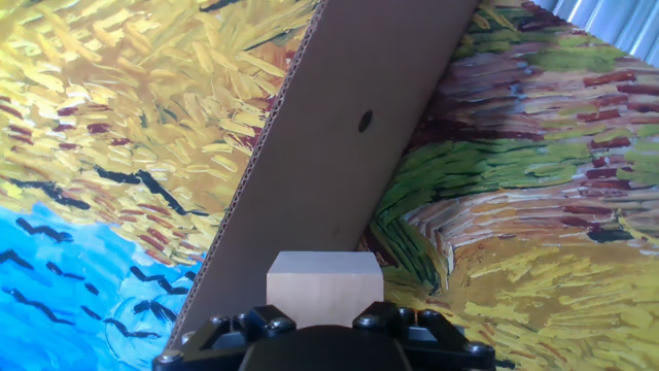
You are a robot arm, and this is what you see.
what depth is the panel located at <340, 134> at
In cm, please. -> I'd say 36.9 cm.
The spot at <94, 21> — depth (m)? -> Somewhere near 0.518 m.
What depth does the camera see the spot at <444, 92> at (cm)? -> Estimated at 52.1 cm.
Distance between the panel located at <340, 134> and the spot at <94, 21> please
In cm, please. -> Estimated: 33.8 cm.
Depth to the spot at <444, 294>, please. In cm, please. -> Close to 55.6 cm.
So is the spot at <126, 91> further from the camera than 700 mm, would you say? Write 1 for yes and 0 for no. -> 0
